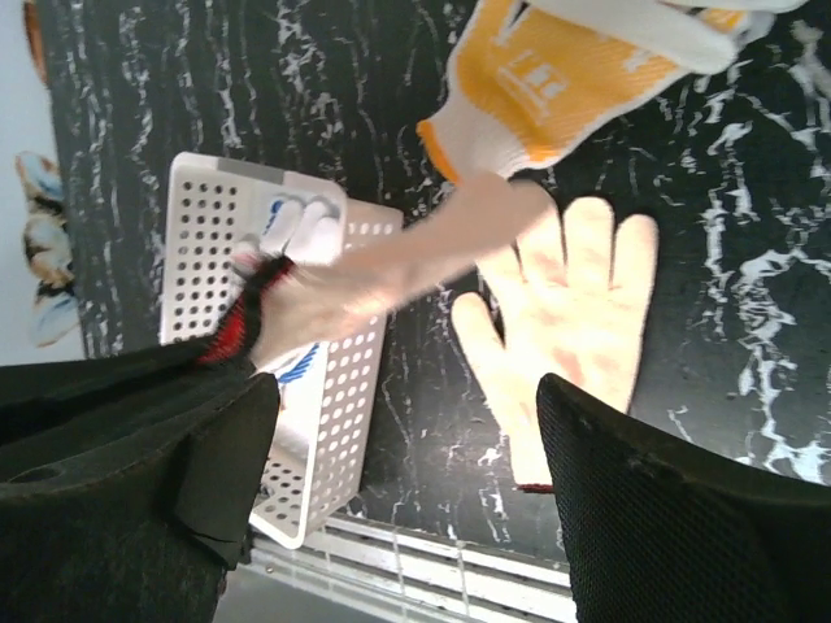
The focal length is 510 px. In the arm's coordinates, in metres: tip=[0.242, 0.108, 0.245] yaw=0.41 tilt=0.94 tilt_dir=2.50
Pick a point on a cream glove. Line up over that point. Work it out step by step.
Cream glove: at (573, 295)
Spot straight below the gripper: (606, 323)
Offset right in the image ~ -0.023 m
Offset up in the image ~ 0.018 m
Image right, in the arm's axes = (cos(yaw), sin(yaw)) = (cos(0.41), sin(0.41)) = (0.917, 0.399)
Image up, in the arm's axes = (-sin(yaw), cos(yaw)) = (-0.399, 0.917)
Move = offset right * image right + offset up * image up = -0.023 * (0.917, 0.399) + 0.018 * (-0.399, 0.917) = (-0.028, 0.007) m
Target = tip + move = (0.242, 0.108) + (-0.028, 0.007) = (0.214, 0.115) m
Distance to move = sqrt((-0.028)**2 + 0.007**2) = 0.029 m
Already lined up (within 0.02 m)? 0.029 >= 0.02, so no
